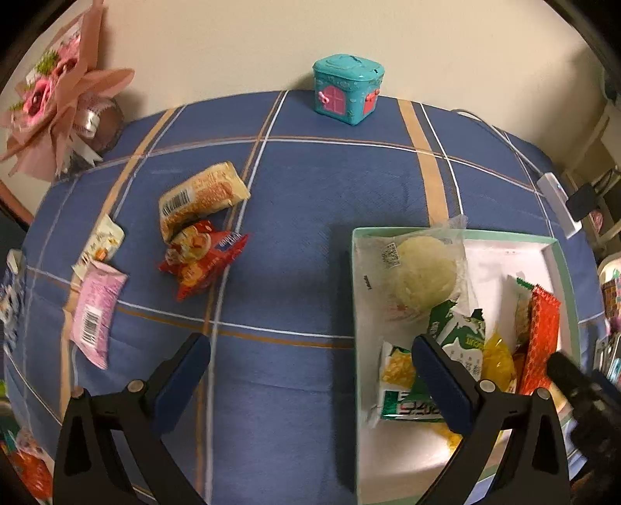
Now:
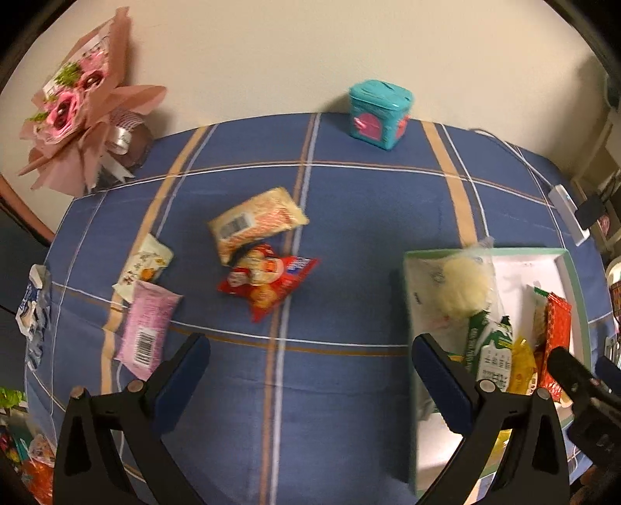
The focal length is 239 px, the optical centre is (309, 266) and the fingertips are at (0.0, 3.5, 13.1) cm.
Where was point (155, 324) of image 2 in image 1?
[101, 303]
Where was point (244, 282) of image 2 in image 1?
[176, 259]
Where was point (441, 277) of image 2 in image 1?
[394, 257]
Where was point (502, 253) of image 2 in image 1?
[478, 236]
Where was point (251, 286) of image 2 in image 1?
[181, 263]
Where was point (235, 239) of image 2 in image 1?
[174, 216]
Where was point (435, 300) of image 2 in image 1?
[387, 285]
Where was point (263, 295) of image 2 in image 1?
[191, 272]
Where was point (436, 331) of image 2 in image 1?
[388, 323]
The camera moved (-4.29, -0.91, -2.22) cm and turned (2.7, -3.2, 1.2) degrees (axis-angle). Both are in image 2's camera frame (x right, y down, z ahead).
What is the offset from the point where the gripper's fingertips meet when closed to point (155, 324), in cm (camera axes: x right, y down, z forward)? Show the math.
Same point in image 1: (101, 303)
Lens distortion: too large to triangulate
Depth by eye ≈ 20.0 cm
Right of the camera ≈ -15.5 cm
Down from the camera ≈ 5.8 cm
From the fingertips = (right, down, depth) − fingertips = (-15.5, 5.8, 20.0) − (0.0, 3.5, 13.1) = (-15.5, 2.3, 6.9) cm
Between the fingers? no
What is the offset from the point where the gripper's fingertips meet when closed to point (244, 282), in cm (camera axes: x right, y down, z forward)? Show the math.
Same point in image 1: (176, 259)
Lens distortion: too large to triangulate
Depth by eye ≈ 20.9 cm
Right of the camera = (x − centre x) × depth ÷ focal length = (244 − 309) × 20.9 ÷ 239 = -5.7 cm
Down from the camera = (y − centre y) × depth ÷ focal length = (282 − 266) × 20.9 ÷ 239 = 1.4 cm
From the fingertips = (right, down, depth) − fingertips = (-5.7, 1.4, 20.9) − (0.0, 3.5, 13.1) = (-5.7, -2.1, 7.8) cm
Between the fingers? no
